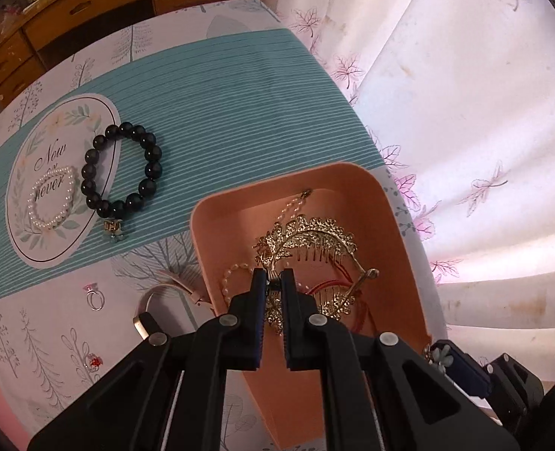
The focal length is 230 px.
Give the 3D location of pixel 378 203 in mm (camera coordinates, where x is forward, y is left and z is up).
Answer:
(155, -73, 15)

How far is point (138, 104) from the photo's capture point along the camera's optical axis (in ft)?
0.595

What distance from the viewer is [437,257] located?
273mm

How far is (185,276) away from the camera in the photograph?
0.529 feet

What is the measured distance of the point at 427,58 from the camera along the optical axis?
0.549 ft

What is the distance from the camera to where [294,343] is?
0.238ft

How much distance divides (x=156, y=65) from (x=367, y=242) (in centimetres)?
29.5

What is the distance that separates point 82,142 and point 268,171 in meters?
0.202

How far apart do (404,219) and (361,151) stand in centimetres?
7.9

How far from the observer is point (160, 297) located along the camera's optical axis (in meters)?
0.155

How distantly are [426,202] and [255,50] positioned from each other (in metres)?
0.351

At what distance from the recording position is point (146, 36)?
0.661 ft

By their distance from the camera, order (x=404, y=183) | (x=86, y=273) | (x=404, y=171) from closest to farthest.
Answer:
(x=86, y=273) < (x=404, y=171) < (x=404, y=183)

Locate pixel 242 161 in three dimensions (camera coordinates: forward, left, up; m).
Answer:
(0.186, 0.029, 0.053)

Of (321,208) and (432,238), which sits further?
(432,238)

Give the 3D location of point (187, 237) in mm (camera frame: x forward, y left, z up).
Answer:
(167, 68, -9)

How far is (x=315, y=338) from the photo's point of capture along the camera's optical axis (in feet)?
0.245

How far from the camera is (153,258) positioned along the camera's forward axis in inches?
6.29

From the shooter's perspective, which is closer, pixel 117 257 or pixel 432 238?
pixel 117 257

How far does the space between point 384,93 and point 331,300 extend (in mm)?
280

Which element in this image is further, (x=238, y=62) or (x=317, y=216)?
(x=238, y=62)

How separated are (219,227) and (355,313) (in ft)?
0.419

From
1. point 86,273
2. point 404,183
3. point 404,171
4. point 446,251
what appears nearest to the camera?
point 86,273
